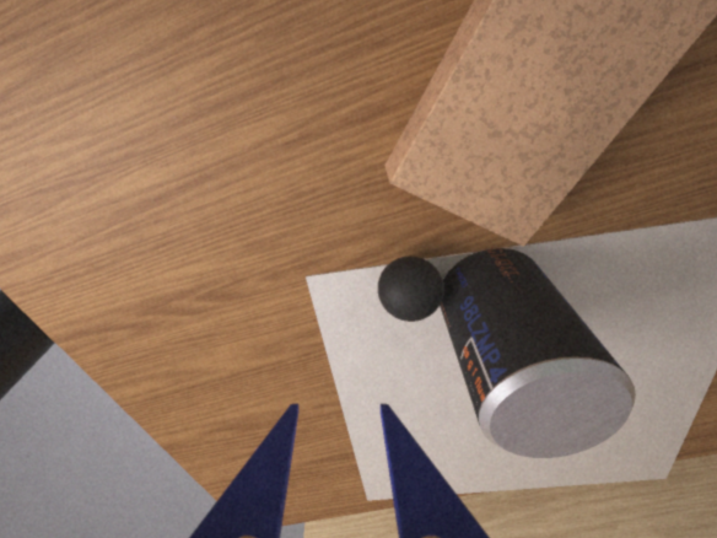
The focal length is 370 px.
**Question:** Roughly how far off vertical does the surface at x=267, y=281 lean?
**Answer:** 90 degrees

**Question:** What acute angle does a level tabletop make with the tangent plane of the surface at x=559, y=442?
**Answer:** 0 degrees

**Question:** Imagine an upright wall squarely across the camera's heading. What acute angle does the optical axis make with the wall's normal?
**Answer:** 57 degrees

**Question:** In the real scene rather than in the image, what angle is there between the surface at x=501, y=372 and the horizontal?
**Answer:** 90 degrees

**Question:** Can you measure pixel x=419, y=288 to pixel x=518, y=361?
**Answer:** 7 cm

